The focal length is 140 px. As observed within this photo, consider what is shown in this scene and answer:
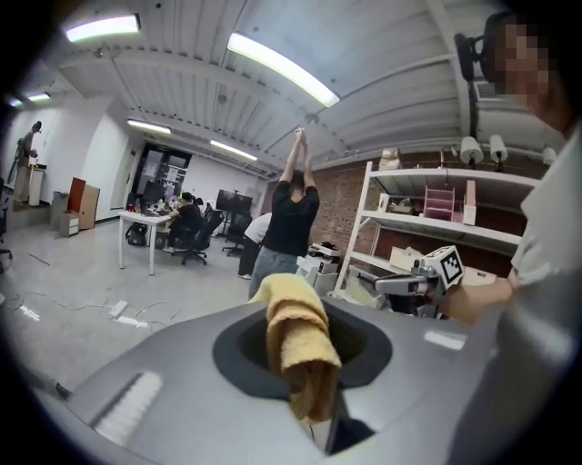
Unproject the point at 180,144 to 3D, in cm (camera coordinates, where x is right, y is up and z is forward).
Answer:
(-356.4, 268.2, 315.2)

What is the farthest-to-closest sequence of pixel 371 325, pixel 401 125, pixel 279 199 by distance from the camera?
pixel 401 125
pixel 279 199
pixel 371 325

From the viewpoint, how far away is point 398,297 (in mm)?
223

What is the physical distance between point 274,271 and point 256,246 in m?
1.279

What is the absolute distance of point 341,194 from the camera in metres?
2.389

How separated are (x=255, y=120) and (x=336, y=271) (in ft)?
10.016

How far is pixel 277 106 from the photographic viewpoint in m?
1.539

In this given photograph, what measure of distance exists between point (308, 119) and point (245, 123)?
1.661m

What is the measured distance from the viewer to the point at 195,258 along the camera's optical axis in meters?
2.354

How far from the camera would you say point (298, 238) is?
39.61 inches

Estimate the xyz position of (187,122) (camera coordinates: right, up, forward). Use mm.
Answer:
(-2540, 2585, 2264)

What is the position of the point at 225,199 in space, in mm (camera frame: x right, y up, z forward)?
(-2425, 1098, 4524)

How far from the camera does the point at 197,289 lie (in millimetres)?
1513

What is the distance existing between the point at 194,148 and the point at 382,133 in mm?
5029

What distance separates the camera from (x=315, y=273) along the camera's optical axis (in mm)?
1746

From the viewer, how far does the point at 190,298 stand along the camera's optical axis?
4.246 feet

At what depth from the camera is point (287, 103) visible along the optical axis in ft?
5.192

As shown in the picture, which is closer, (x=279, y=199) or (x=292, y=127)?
(x=279, y=199)

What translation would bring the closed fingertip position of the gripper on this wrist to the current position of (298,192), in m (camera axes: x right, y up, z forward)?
(0.025, 0.341, 0.901)

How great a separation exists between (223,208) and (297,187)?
14.289 ft

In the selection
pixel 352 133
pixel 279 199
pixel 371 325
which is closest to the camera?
pixel 371 325

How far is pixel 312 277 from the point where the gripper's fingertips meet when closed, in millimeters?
1726

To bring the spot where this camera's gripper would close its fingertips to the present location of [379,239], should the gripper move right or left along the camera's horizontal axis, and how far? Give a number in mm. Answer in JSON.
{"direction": "right", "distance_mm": 1110}

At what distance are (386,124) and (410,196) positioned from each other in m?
1.139

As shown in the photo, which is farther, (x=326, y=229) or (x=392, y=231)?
(x=326, y=229)

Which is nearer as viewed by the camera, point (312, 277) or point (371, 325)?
point (371, 325)

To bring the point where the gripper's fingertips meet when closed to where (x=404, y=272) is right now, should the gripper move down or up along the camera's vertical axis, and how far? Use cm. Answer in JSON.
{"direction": "down", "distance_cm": 26.7}
